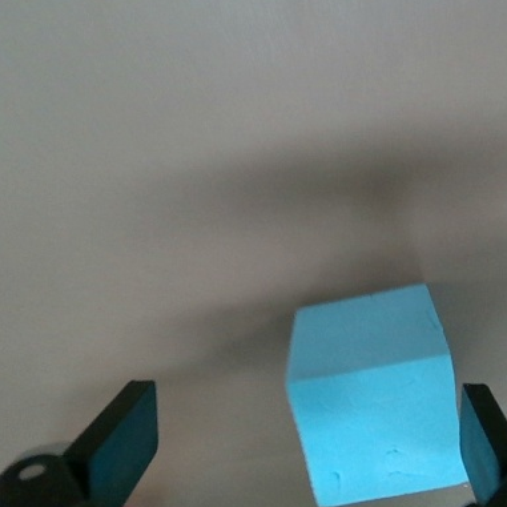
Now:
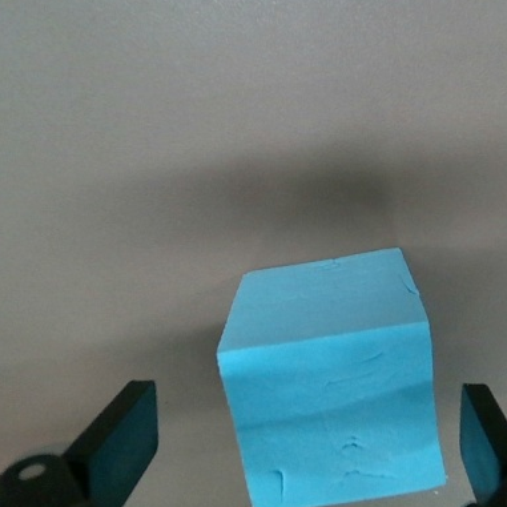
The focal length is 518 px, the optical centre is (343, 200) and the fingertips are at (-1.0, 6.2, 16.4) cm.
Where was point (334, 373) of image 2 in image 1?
[377, 396]
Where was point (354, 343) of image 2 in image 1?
[392, 373]
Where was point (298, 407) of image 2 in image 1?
[350, 423]
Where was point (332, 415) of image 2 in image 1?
[377, 429]
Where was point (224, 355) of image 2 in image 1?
[291, 385]
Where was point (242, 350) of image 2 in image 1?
[305, 381]
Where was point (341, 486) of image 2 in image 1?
[386, 483]
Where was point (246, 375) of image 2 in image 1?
[309, 400]
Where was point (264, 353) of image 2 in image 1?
[322, 382]
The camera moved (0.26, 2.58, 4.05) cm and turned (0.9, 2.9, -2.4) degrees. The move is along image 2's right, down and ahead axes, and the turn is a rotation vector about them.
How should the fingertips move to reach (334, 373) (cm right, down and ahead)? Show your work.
Match in image 1: (377, 396)
Lens distortion: small
Without the rotation = (377, 396) rotated by (-0.9, -2.9, 2.4) degrees = (342, 406)
Disparity in y = 406 − 373 = 33 px
Pixels from centre = 406 − 200 = 206 px
Depth = (focal length × move down − pixels from centre × move ahead) / disparity = (518 × 2.58 − 206 × 4.05) / 33 = (1336.44 − 834.3) / 33 = 502.14 / 33 = 15.2 cm
Right of the camera = (x − centre x) × depth / focal length = (334 − 343) × 15.2 / 518 = -0.3 cm
Down from the camera = (y − centre y) × depth / focal length = (373 − 200) × 15.2 / 518 = 5.1 cm
Offset = (right, down, depth) − fingertips = (-0.3, 5.1, 15.2) − (-1.0, 6.2, 16.4) = (0.7, -1.1, -1.2) cm
Would the fingertips close on that exact spot? maybe
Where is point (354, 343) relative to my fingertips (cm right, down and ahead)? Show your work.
Match in image 1: (392, 373)
Lens distortion: small
Without the rotation = (392, 373) rotated by (-0.9, -2.9, 2.4) degrees = (358, 383)
Disparity in y = 383 − 343 = 40 px
Pixels from centre = 383 − 200 = 183 px
Depth = (focal length × move down − pixels from centre × move ahead) / disparity = (518 × 2.58 − 183 × 4.05) / 40 = (1336.44 − 741.15) / 40 = 595.29 / 40 = 14.9 cm
Right of the camera = (x − centre x) × depth / focal length = (354 − 343) × 14.9 / 518 = 0.3 cm
Down from the camera = (y − centre y) × depth / focal length = (343 − 200) × 14.9 / 518 = 4.1 cm
Offset = (right, down, depth) − fingertips = (0.3, 4.1, 14.9) − (-1.0, 6.2, 16.4) = (1.3, -2.1, -1.5) cm
Would the fingertips close on that exact spot? no
